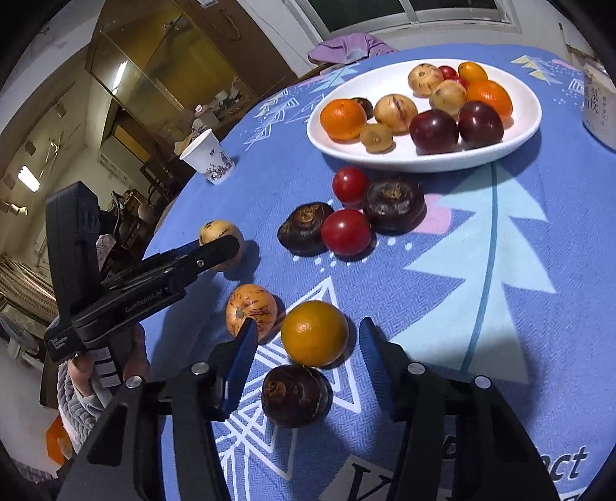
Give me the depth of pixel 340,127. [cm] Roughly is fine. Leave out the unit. 20
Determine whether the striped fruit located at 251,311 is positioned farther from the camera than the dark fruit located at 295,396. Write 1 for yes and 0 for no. 1
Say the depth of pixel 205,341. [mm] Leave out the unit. 198
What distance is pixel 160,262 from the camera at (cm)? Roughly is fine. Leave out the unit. 19
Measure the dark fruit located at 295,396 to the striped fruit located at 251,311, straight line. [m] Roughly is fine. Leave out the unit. 0.06
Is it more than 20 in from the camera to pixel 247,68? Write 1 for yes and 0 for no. 1
